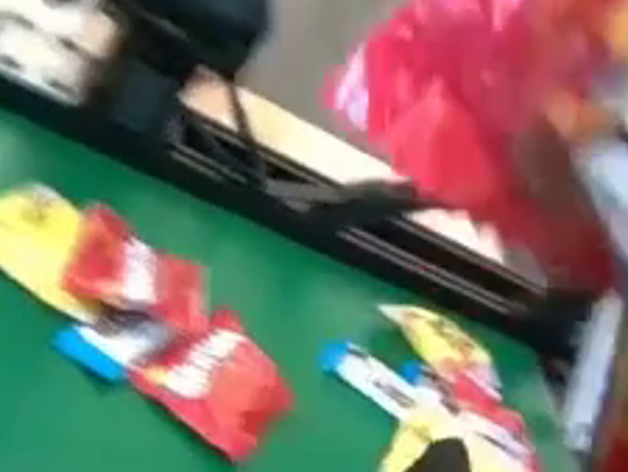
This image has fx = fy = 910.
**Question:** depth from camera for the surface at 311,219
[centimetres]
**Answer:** It's 64.7 centimetres away.

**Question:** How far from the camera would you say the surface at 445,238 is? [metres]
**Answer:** Depth: 0.753 metres.

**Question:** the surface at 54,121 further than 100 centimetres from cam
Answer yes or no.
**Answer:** no

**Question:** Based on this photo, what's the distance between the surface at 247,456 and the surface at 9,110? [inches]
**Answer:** They're about 10.1 inches apart.

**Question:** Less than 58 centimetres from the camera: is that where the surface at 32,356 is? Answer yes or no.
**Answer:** yes

